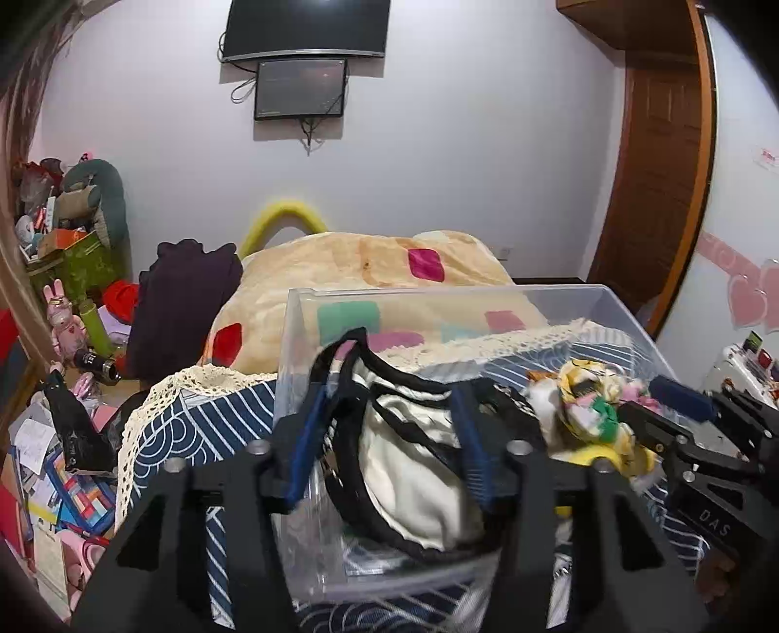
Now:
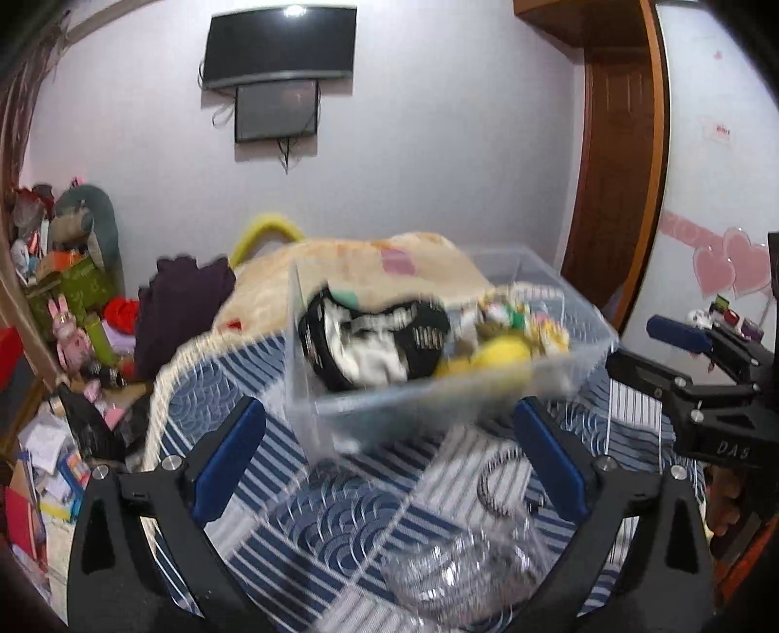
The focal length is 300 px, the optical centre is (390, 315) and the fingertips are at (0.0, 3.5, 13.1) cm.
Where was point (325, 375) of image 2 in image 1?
[345, 501]
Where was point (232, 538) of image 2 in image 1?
out of view
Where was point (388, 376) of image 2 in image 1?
[445, 530]
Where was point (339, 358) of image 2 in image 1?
[368, 472]
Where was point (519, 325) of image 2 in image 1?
[611, 432]
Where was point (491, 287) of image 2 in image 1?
[543, 322]
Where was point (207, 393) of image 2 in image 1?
[179, 459]
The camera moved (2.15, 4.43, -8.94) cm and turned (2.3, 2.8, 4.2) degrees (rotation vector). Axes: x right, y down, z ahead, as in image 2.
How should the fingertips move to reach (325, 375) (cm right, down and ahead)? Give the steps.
In image 1: (345, 501)
Lens distortion: too large to triangulate
Estimated depth: about 19.4 cm
Right of the camera: about -4.3 cm
Down from the camera: about 4.0 cm
Offset = (right, down, depth) - fingertips = (-4.3, 4.0, 19.4) - (0.0, 3.5, 13.1) = (-4.3, 0.5, 6.3) cm
Between the fingers? no
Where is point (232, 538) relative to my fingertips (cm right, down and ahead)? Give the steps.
In image 1: out of view, so can't triangulate
Estimated depth: about 13.8 cm
Right of the camera: about -10.6 cm
Down from the camera: about 14.9 cm
Offset = (right, down, depth) - fingertips = (-10.6, 14.9, 13.8) - (0.0, 3.5, 13.1) = (-10.6, 11.4, 0.7) cm
Between the fingers? no
